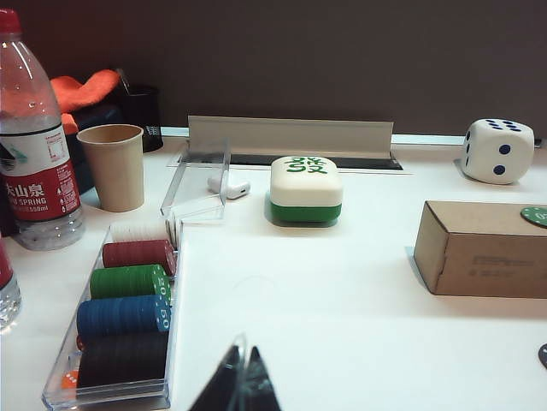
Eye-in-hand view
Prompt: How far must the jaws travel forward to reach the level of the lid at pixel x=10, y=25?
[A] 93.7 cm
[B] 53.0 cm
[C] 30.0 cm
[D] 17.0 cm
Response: [C] 30.0 cm

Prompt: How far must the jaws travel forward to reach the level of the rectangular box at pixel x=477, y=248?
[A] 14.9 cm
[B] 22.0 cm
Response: [B] 22.0 cm

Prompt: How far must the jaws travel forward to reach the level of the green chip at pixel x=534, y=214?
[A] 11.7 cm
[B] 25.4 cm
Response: [B] 25.4 cm

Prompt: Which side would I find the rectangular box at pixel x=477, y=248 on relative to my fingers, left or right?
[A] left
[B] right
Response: [B] right

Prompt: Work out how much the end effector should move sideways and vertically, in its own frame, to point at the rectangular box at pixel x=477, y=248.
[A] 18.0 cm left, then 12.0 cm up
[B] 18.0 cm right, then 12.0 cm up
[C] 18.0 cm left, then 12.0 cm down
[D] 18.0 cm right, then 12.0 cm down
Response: [D] 18.0 cm right, then 12.0 cm down

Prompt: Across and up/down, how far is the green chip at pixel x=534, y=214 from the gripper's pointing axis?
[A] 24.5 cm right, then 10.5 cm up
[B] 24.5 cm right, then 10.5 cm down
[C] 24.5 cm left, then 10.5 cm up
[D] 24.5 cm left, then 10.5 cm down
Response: [B] 24.5 cm right, then 10.5 cm down

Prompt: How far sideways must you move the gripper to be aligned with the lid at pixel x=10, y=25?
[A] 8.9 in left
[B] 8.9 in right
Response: [A] 8.9 in left

